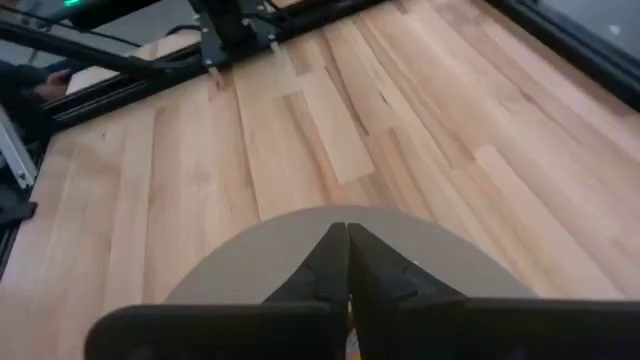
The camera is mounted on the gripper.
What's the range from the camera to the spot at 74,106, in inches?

22.1 in

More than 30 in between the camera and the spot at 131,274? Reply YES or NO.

NO

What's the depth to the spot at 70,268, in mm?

376 mm

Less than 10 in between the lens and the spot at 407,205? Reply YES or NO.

NO

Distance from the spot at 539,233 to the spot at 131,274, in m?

0.401 m

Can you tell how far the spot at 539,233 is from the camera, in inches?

10.7 in

